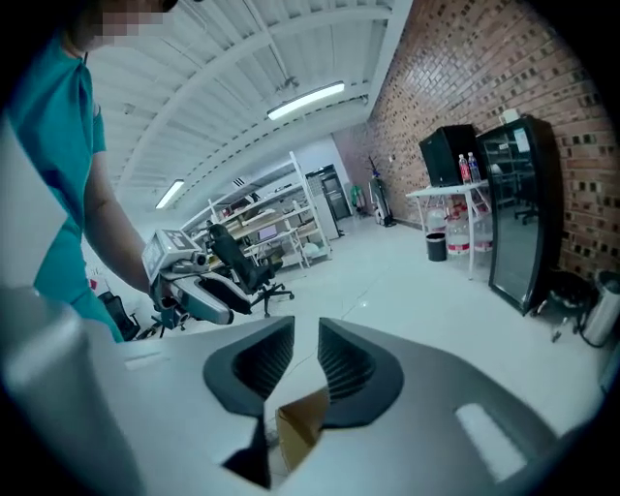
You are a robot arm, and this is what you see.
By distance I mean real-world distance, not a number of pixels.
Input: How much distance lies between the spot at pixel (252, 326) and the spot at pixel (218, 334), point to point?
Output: Roughly 2.2 cm.
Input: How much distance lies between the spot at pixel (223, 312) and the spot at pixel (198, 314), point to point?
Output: Roughly 4.6 cm.
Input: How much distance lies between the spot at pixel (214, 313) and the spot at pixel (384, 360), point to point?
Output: Roughly 18.8 cm.
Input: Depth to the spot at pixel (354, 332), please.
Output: Roughly 7.4 cm.
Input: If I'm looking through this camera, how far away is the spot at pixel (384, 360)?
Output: Roughly 5.0 cm.
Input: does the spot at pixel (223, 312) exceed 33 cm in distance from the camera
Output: No.
